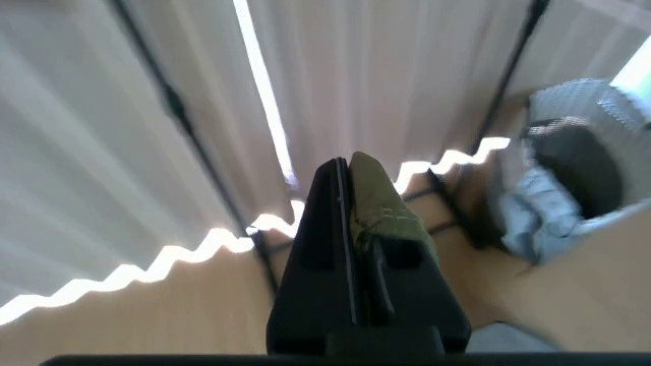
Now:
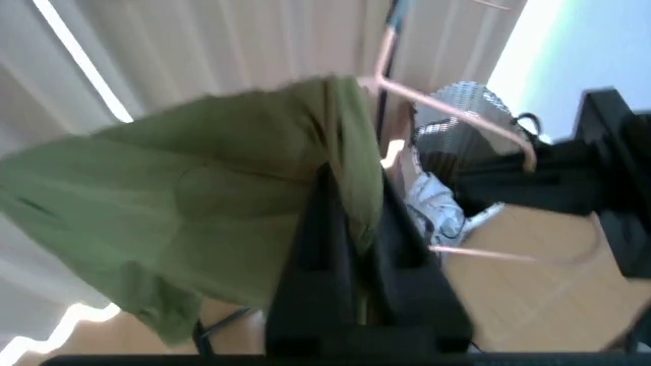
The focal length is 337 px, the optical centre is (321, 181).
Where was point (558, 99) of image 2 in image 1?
out of view
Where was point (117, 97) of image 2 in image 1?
[259, 55]
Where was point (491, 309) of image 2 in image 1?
[580, 326]
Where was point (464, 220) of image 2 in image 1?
[576, 220]
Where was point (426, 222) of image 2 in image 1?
[536, 216]
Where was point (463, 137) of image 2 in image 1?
[570, 141]
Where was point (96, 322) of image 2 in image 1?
[190, 263]
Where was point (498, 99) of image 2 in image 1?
[627, 101]
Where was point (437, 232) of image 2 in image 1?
[543, 229]
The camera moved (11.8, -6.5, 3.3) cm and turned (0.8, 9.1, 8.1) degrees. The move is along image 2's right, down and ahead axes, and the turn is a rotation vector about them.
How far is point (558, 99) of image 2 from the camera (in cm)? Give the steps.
Match in image 1: out of view, so can't triangulate
Depth by eye ≈ 130.4 cm
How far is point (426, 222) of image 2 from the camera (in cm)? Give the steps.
Match in image 1: (536, 216)
Lens distortion: small
With the camera's turn undone = (536, 216) rotated by (-0.8, -9.1, -8.1) degrees = (470, 193)
Shift in x = 470 − 426 = 44 px
Pixels from centre = 470 − 321 = 149 px
Depth = (focal length × move right − pixels from centre × move ahead) / shift = (337 × 11.8 − 149 × 3.3) / 44 = (3976.6 − 491.7) / 44 = 3484.9 / 44 = 79.2 cm
